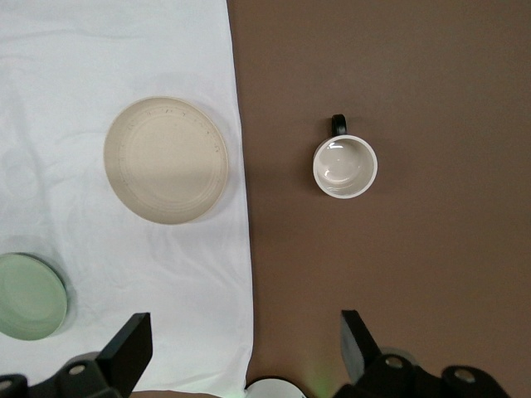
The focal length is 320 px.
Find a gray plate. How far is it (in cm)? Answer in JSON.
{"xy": [166, 160], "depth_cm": 57.6}
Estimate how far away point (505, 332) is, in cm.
60.6
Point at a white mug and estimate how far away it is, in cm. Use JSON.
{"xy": [344, 167], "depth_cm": 55.9}
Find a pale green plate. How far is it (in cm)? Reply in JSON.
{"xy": [29, 296], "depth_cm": 67.3}
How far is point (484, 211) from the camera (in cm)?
55.6
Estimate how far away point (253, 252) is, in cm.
61.4
